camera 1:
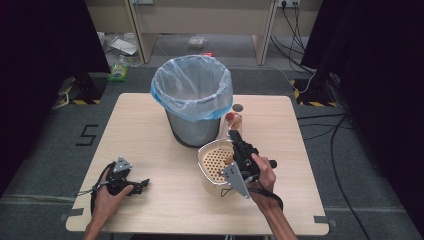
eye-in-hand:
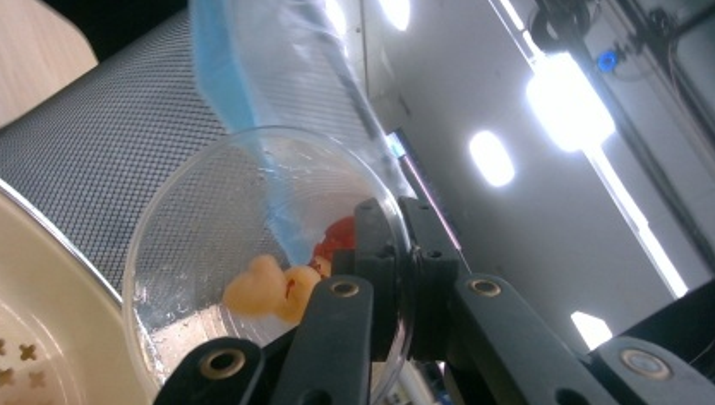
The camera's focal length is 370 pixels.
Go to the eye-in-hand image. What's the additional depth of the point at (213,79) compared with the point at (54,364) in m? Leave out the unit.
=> 0.032
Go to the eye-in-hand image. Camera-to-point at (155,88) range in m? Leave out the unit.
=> 0.216
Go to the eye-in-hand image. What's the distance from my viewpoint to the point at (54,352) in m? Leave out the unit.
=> 0.145
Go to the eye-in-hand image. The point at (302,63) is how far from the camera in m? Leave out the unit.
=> 0.182
